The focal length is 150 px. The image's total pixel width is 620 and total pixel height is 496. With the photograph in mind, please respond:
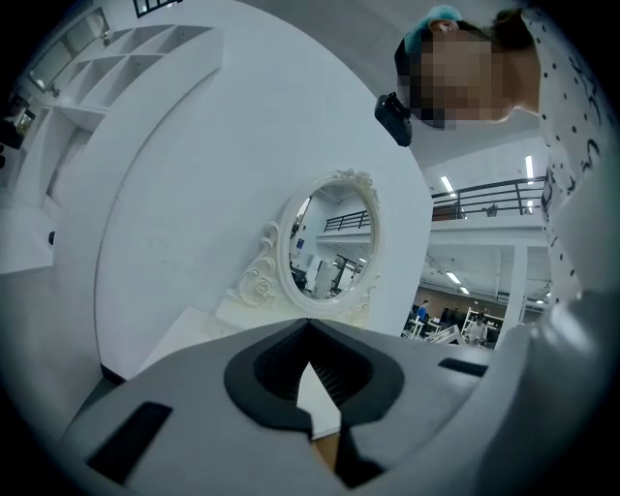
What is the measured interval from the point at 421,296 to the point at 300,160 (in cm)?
747.8

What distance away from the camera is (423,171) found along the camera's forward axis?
3.691m

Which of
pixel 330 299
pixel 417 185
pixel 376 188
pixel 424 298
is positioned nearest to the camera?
pixel 330 299

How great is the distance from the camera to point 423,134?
9.077 feet

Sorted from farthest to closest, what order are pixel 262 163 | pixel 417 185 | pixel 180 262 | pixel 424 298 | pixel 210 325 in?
pixel 424 298 > pixel 417 185 > pixel 262 163 > pixel 180 262 > pixel 210 325

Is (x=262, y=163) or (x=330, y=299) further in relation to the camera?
(x=330, y=299)

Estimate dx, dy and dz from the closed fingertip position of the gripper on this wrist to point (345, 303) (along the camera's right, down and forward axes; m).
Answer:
(0.164, 0.211, 0.551)

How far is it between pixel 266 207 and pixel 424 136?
496.8 centimetres

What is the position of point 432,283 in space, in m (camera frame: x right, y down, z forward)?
(5.199, 1.485, 5.020)

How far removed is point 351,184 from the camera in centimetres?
65.7

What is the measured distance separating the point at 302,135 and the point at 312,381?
38.10 inches

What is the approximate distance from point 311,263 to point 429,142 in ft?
16.436

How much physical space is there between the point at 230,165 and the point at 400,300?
4.105 feet

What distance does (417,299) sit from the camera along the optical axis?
5.567m

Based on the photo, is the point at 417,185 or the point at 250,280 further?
the point at 417,185

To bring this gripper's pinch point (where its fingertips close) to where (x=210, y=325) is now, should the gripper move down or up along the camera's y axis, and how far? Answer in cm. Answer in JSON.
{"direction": "down", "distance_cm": 18.5}

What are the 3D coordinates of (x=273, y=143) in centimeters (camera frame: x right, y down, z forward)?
(-15.4, -45.5, 55.0)

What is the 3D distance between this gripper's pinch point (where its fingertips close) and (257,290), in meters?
0.447

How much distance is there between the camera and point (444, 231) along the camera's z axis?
2.391 meters

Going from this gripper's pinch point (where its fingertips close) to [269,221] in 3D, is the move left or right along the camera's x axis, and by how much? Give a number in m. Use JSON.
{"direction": "left", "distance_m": 0.163}

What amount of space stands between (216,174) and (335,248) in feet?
1.967

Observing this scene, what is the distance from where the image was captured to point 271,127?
0.540 metres

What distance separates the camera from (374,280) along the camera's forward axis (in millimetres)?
726

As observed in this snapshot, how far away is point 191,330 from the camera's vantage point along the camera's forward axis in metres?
0.342

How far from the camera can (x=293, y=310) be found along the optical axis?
22.33 inches

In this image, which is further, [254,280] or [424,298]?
[424,298]

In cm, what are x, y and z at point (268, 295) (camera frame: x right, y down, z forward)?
(-15.2, 18.1, 52.9)
